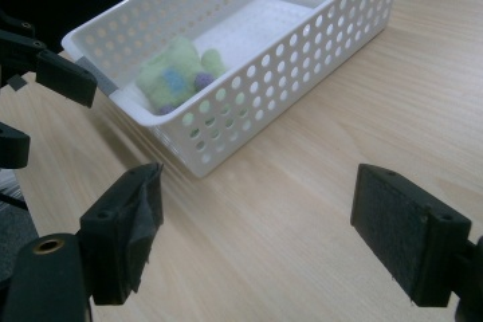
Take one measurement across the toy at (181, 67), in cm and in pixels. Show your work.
Actual span ≈ 7.9 cm
Opposite edges: (145, 94), (208, 49)
Span in pixels = √((208 - 145)² + (94 - 49)²) = 77 px
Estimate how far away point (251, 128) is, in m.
0.25
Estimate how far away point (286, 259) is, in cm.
19.7
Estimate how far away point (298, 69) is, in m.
0.25
